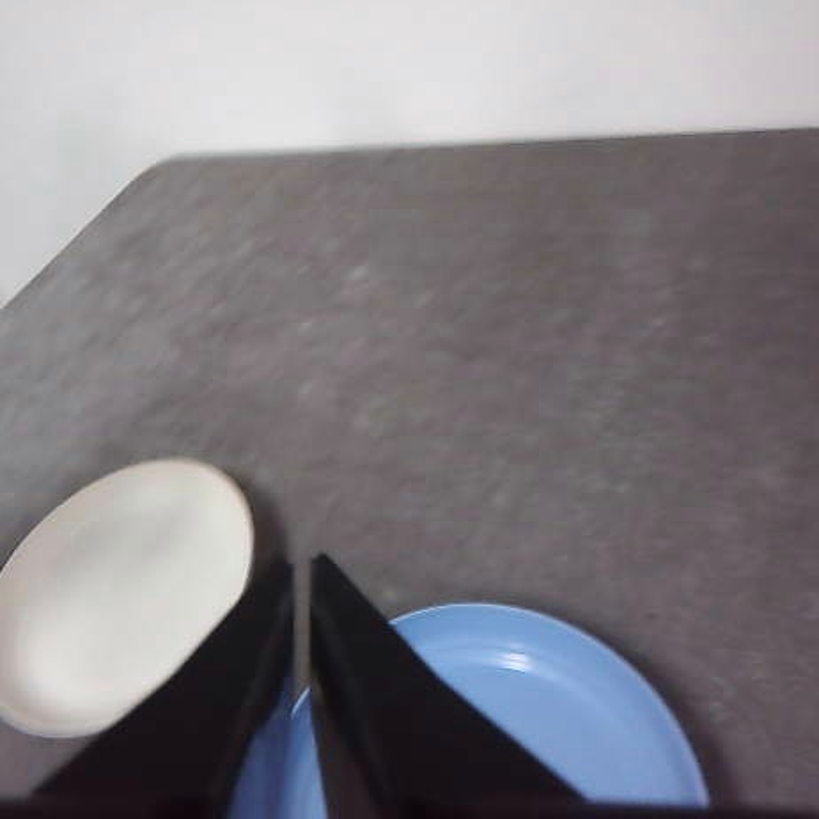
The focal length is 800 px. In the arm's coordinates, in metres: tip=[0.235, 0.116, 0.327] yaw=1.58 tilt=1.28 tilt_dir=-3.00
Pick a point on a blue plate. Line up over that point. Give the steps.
Blue plate: at (569, 699)
Where the gripper would land: below the picture
Error right in the picture ≈ 0.020 m
Error up in the picture ≈ 0.132 m
Picture right, in the arm's axes = (cos(yaw), sin(yaw)) = (cos(1.58), sin(1.58)) = (-0.009, 1.000)
Picture up, in the arm's axes = (-sin(yaw), cos(yaw)) = (-1.000, -0.009)
Move = error right × picture right + error up × picture up = 0.020 × (-0.009, 1.000) + 0.132 × (-1.000, -0.009) = (-0.132, 0.019) m
Target = tip + move = (0.235, 0.116) + (-0.132, 0.019) = (0.103, 0.135) m
Distance to move = √((-0.132)² + 0.019²) = 0.133 m
Lined up to begin with (within 0.02 m)? 0.133 ≥ 0.02, so no
